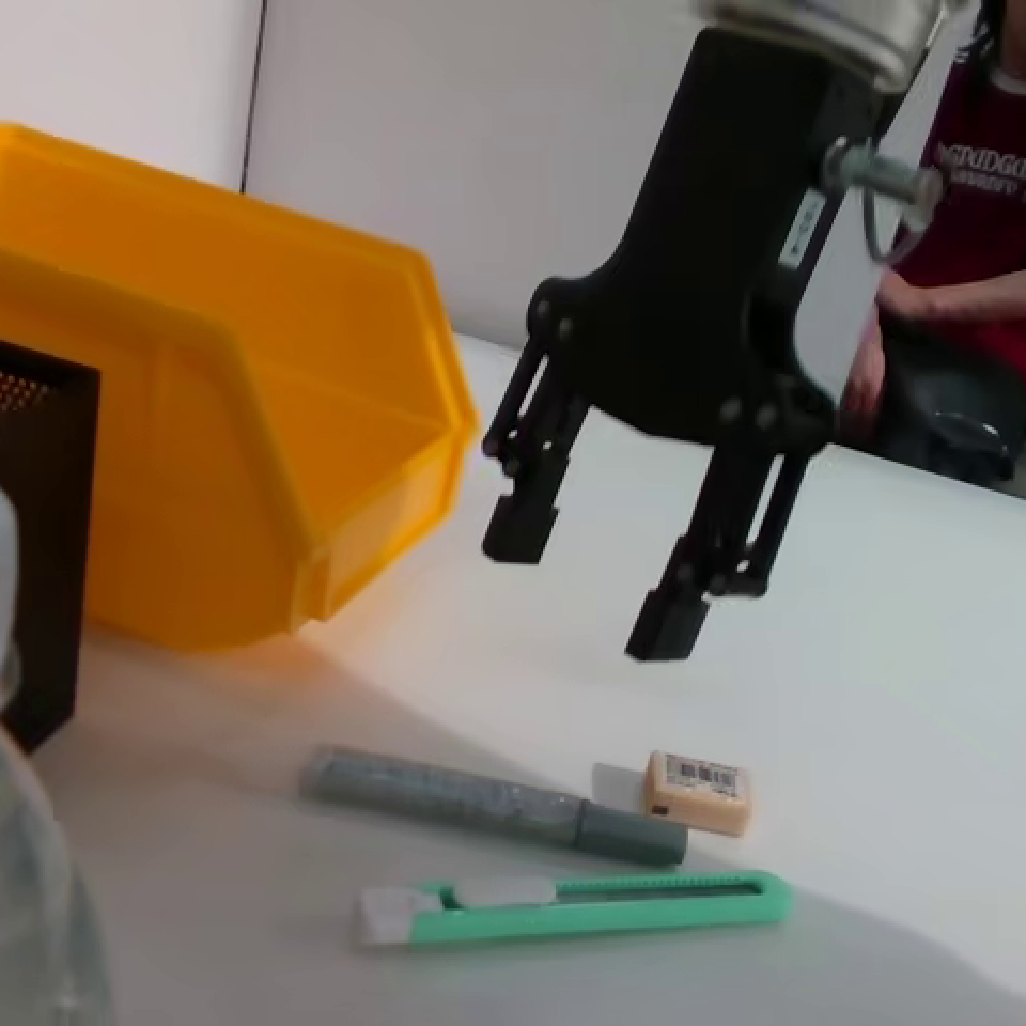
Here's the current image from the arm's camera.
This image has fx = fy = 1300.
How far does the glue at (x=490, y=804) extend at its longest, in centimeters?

~11 centimeters

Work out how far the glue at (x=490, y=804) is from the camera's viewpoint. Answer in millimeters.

~375 millimeters

